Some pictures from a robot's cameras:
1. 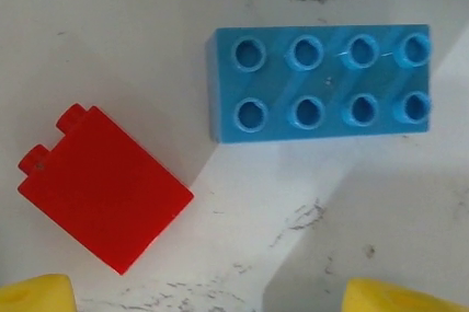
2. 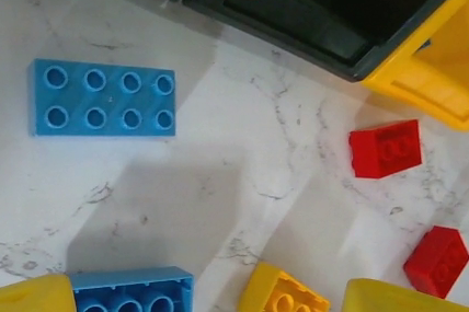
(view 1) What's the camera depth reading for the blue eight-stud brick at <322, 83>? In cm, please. Close to 11.9 cm.
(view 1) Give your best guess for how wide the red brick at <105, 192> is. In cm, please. 3.8 cm wide.
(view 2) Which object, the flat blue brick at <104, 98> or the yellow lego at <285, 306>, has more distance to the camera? That's the yellow lego.
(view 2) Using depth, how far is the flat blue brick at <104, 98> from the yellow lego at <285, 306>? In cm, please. Close to 15.3 cm.
